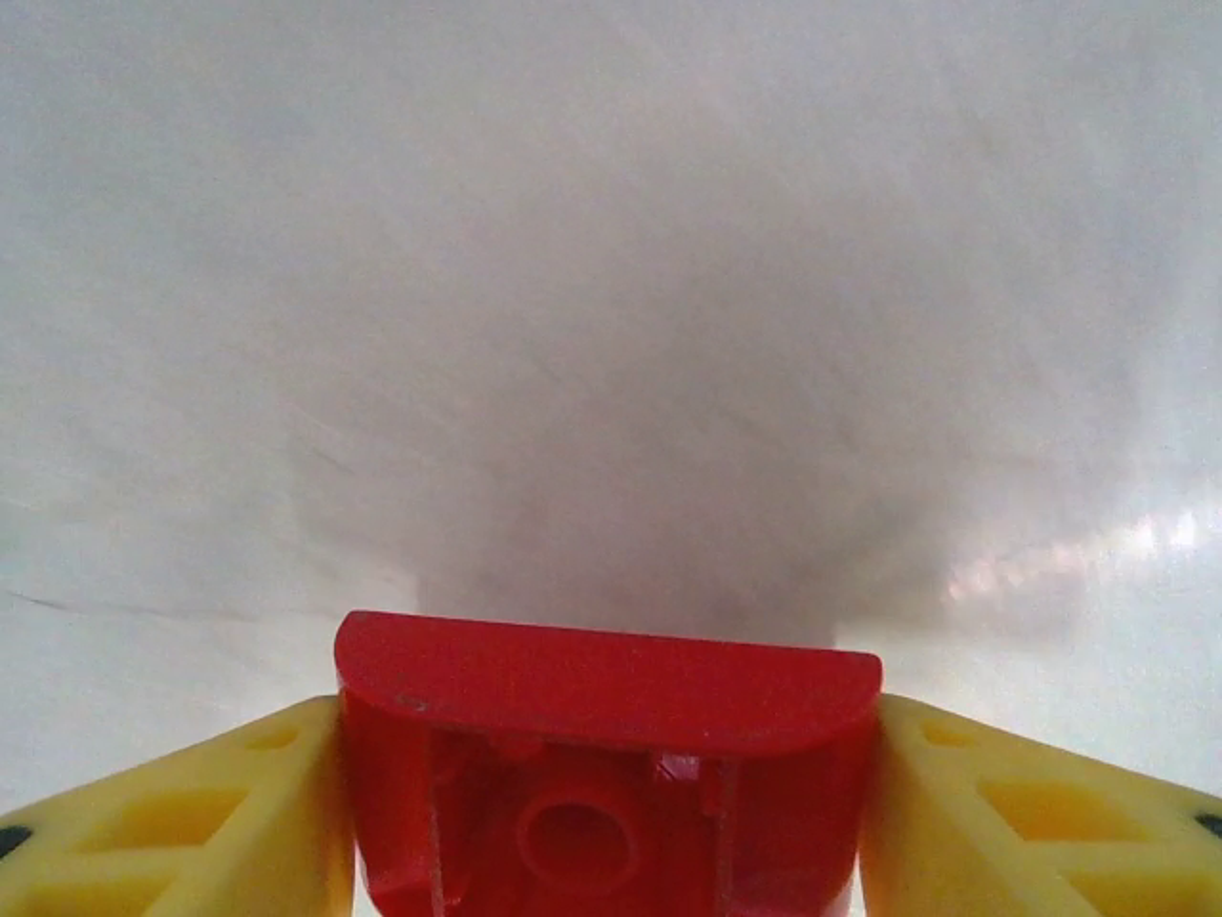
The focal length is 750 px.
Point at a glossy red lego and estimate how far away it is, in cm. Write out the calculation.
Location: (545, 772)
Endpoints: (345, 761), (859, 804)
Apparent size = √((859 - 345)² + (804 - 761)²) = 516 px
Physical size ≈ 5.5 cm
Distance = focal length · physical size / apparent size = 750 · 5.5 / 516 = 8.0 cm
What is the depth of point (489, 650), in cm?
8.1
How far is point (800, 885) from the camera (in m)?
0.077
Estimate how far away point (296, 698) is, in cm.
12.7
